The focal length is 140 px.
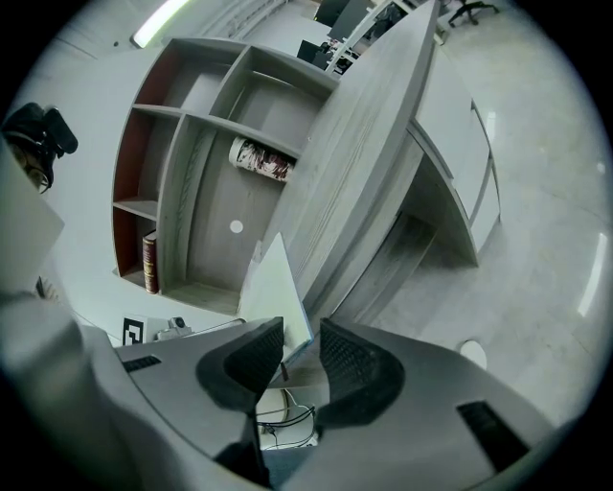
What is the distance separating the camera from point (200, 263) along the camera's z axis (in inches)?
20.64

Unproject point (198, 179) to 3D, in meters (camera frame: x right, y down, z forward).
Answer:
(-0.350, -0.223, 0.391)

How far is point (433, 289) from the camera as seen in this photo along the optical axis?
443mm

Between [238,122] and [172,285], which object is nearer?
[238,122]

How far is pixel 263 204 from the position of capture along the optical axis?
1.643ft

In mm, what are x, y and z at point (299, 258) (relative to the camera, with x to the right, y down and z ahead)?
(-6, 11, 145)

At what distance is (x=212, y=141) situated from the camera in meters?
0.354

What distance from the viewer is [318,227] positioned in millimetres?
125

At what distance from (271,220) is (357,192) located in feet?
1.353

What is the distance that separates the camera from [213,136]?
1.137 feet

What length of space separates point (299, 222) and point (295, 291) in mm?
90

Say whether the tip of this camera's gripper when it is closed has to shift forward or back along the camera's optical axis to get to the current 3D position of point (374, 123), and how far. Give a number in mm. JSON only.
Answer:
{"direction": "back", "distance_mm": 19}

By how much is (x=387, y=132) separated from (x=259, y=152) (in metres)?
0.386

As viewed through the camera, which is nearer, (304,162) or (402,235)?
(304,162)

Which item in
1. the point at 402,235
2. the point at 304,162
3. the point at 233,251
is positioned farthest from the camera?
the point at 233,251

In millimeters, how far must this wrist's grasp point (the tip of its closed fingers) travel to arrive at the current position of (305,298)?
15

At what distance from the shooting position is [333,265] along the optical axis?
10.3 centimetres

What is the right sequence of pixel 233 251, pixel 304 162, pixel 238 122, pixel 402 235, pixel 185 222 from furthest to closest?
pixel 233 251 → pixel 402 235 → pixel 185 222 → pixel 238 122 → pixel 304 162

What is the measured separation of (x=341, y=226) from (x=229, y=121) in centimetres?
39.4

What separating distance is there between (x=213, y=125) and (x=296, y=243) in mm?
434

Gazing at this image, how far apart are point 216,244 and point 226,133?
0.395 meters

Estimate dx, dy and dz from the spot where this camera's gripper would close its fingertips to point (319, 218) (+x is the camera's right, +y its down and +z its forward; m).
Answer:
(0.020, -0.079, 0.023)

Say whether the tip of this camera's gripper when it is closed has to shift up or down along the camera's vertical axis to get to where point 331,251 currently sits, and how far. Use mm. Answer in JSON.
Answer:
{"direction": "up", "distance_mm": 50}

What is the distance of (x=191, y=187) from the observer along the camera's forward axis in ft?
1.282

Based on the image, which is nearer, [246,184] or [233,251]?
[246,184]

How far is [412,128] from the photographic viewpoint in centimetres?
10.3

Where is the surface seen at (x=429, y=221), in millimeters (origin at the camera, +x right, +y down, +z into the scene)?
(377, -79, 355)
